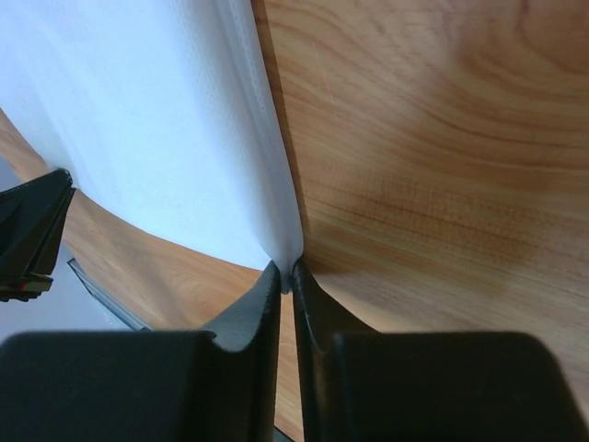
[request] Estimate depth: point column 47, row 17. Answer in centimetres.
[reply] 14.3 cm or so.
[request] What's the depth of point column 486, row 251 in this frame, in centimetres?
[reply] 8.9 cm from the camera.
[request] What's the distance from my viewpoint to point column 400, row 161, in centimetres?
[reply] About 9.0 cm from the camera.
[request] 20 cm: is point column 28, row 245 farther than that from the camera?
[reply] yes
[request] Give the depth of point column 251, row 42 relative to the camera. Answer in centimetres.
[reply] Around 9.1 cm.
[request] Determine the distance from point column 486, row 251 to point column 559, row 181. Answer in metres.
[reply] Close to 0.025 m.
